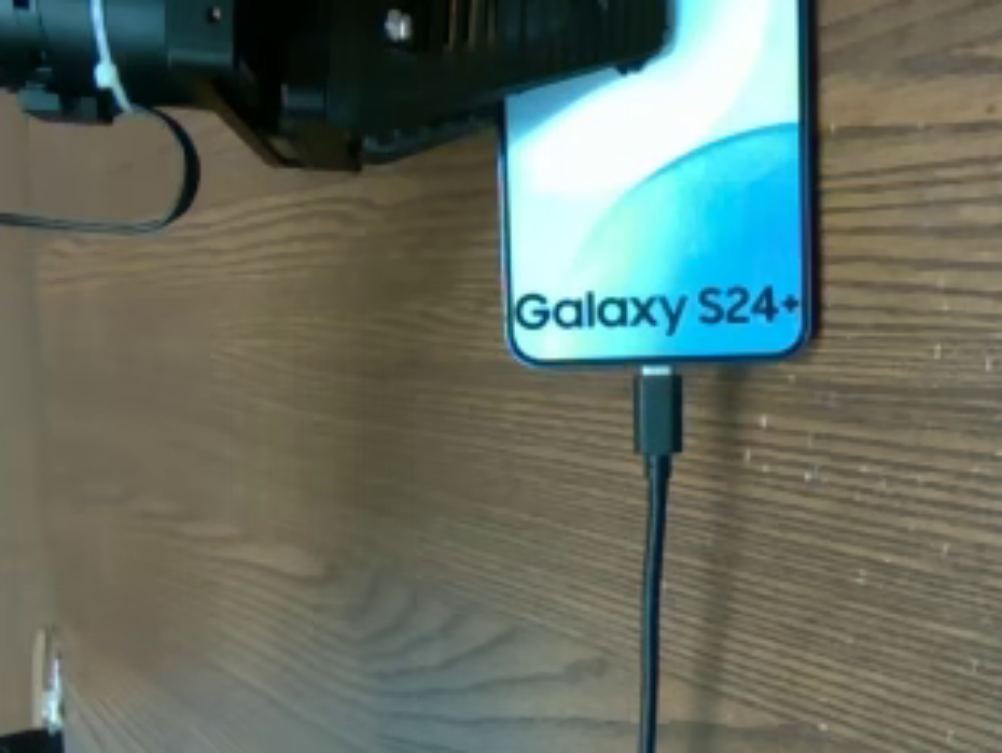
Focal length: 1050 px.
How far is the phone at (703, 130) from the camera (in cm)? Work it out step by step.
True span: about 7.8 cm
Edge pixels: (502, 130), (812, 130)
Apparent span = 812 - 502 = 310 px
Depth = focal length * true span / apparent span = 1050 * 7.8 / 310 = 26.4 cm
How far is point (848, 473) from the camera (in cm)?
25.9
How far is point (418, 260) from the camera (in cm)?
39.2
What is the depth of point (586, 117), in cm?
26.0
